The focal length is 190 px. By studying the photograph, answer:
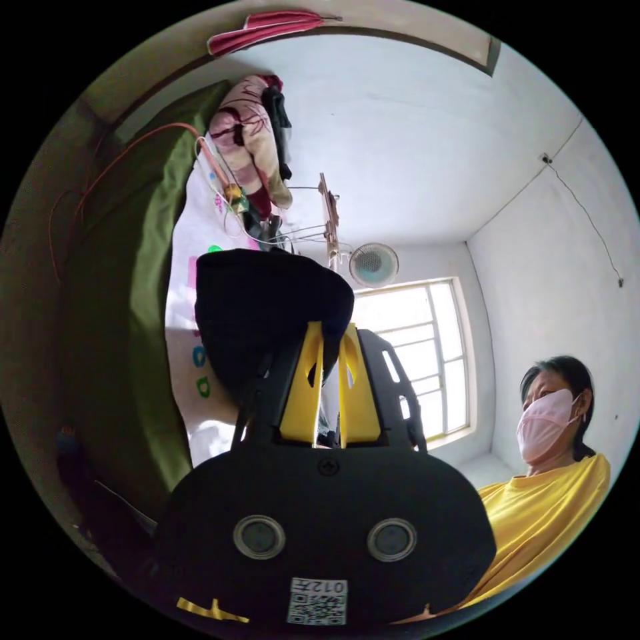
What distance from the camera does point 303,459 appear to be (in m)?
0.05

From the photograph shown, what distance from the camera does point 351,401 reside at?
0.07 m

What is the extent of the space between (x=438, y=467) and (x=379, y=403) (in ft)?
0.11

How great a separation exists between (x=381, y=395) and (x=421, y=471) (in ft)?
0.11

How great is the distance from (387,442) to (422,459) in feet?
0.05

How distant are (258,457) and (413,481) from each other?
48 millimetres

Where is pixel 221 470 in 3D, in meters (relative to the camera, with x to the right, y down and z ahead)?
(-0.031, 0.045, 0.042)

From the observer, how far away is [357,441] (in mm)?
60

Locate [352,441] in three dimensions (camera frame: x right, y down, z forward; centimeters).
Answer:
(1.1, 4.3, 6.0)

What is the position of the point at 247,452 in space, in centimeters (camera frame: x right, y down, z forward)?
(-2.4, 4.1, 4.9)

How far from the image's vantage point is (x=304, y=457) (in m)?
0.05

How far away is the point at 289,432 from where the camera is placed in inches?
2.40

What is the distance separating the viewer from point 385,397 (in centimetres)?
7.2

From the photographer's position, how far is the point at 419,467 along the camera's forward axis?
44 mm

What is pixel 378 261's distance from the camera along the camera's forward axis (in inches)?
42.59

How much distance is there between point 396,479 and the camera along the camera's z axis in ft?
0.14
